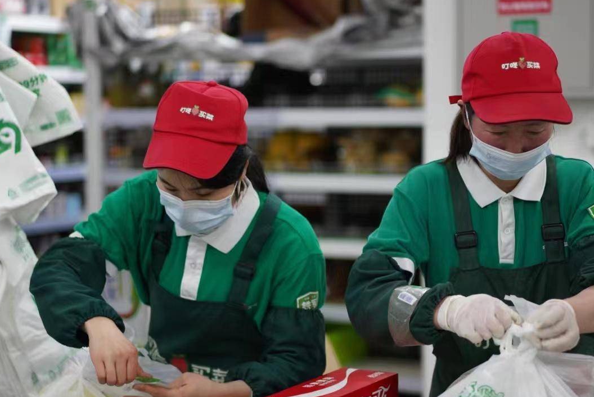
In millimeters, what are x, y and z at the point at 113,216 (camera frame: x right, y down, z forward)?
(-423, 43, 2250)

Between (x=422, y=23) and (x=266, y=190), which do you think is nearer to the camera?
(x=266, y=190)

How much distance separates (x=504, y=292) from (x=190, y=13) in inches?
201

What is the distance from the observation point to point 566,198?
204cm

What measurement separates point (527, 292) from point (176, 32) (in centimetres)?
427

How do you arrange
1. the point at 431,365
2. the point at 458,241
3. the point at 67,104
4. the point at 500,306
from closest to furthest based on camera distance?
the point at 500,306
the point at 458,241
the point at 67,104
the point at 431,365

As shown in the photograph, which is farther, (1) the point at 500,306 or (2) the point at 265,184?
(2) the point at 265,184

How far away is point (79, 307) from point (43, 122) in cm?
90

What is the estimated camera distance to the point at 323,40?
4830mm

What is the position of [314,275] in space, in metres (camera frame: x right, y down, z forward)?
(0.04, 0.17, 2.14)

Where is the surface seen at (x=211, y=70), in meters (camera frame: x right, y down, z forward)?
(-0.52, -0.78, 5.96)

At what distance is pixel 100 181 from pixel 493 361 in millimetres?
4260

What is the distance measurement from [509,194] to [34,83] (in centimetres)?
142

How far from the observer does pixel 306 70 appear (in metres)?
5.30

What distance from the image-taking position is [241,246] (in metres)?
2.18

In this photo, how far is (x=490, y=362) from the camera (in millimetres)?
1635

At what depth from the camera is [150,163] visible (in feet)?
6.68

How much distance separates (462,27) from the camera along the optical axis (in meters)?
4.25

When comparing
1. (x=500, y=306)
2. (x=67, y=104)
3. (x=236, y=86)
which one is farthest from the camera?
(x=236, y=86)

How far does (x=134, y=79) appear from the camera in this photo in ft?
18.9

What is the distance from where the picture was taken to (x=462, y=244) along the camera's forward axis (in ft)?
6.57

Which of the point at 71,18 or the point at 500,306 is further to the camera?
the point at 71,18

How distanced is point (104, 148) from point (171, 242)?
348 centimetres
